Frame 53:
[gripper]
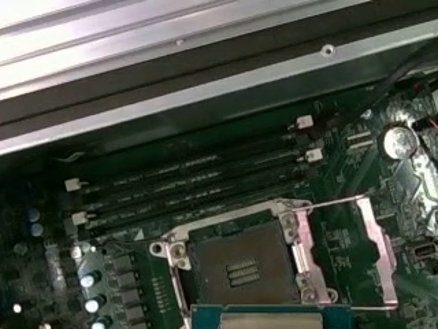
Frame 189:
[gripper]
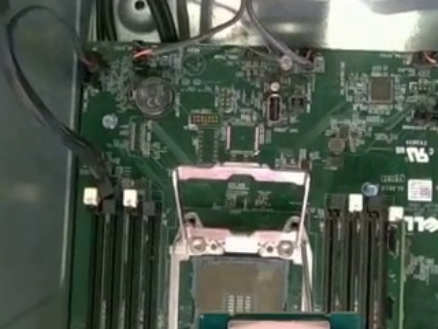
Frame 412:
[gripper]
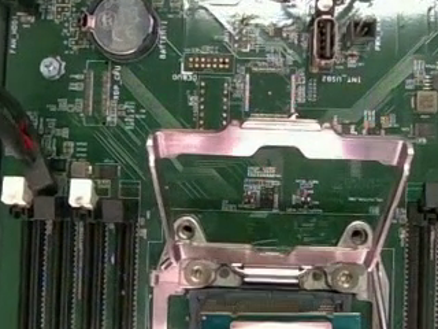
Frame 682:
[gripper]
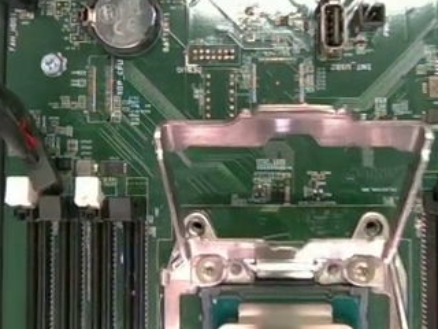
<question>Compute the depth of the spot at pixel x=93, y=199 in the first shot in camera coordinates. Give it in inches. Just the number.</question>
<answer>13.3</answer>
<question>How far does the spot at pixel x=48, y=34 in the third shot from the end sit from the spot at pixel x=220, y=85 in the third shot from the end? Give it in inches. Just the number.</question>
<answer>3.6</answer>
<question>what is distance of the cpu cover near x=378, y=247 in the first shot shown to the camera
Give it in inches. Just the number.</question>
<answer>12.8</answer>
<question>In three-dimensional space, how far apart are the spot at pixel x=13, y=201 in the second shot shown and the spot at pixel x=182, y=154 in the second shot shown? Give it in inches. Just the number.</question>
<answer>3.7</answer>
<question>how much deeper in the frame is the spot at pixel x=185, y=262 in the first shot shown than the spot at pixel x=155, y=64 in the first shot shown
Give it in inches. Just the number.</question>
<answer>5.7</answer>
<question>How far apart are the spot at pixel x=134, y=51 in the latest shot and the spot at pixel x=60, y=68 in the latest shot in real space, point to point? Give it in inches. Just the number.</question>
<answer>1.0</answer>
